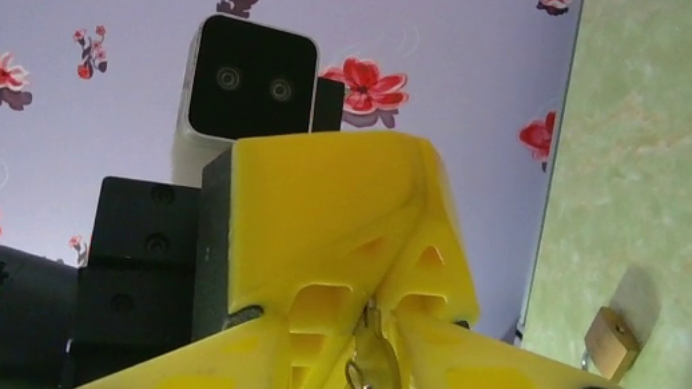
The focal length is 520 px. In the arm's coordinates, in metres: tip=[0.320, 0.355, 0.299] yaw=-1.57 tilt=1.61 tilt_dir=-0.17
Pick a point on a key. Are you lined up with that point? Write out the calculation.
Key: pixel (373, 380)
Where the gripper would land if lowered straight down: (338, 337)
Offset right in the image ≈ -0.005 m, after correcting for the viewing angle (in raw pixels, the point is right of the landing spot)
Offset up in the image ≈ -0.004 m
Image right, in the arm's axes = (cos(yaw), sin(yaw)) = (cos(-1.57), sin(-1.57)) = (0.001, -1.000)
Image up, in the arm's axes = (-sin(yaw), cos(yaw)) = (1.000, 0.001)
Move = offset right × image right + offset up × image up = -0.005 × (0.001, -1.000) + (-0.004) × (1.000, 0.001) = (-0.004, 0.005) m
Goal = tip + move = (0.320, 0.355) + (-0.004, 0.005) = (0.316, 0.360) m
Distance to move = √((-0.004)² + 0.005²) = 0.006 m
Lined up (within 0.02 m)? 0.006 < 0.02, so yes
